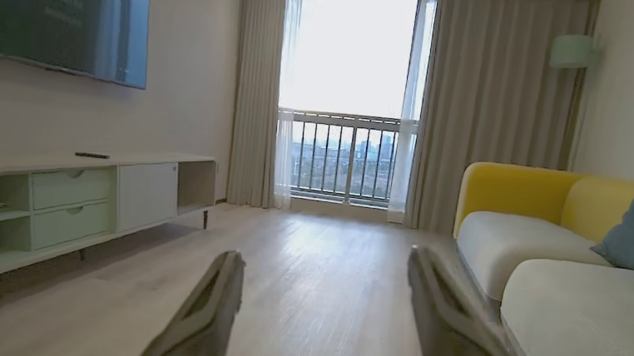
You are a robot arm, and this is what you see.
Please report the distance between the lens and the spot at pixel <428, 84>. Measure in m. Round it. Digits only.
3.60
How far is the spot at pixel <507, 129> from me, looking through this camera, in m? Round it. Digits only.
3.51
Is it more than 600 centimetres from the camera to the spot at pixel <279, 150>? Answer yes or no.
No.
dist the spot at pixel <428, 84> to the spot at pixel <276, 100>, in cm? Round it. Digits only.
135
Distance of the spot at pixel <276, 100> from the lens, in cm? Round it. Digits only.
377
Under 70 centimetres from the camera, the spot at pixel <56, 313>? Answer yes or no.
No.
